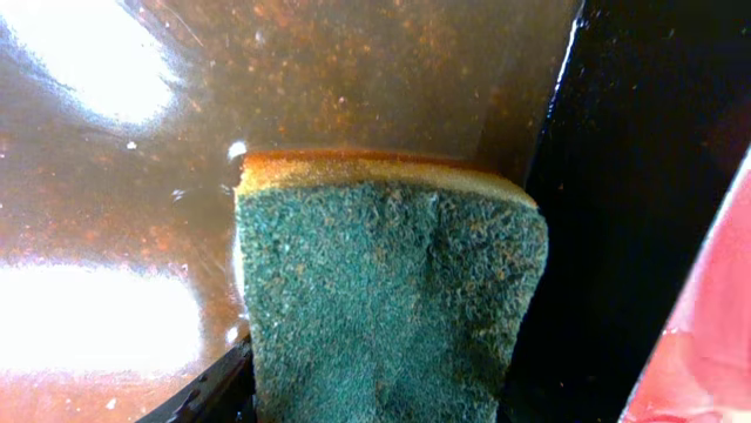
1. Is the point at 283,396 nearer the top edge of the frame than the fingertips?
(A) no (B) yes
(A)
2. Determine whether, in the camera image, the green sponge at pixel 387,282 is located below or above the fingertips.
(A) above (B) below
(A)
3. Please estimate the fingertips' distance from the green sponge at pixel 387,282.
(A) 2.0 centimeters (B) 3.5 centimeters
(B)
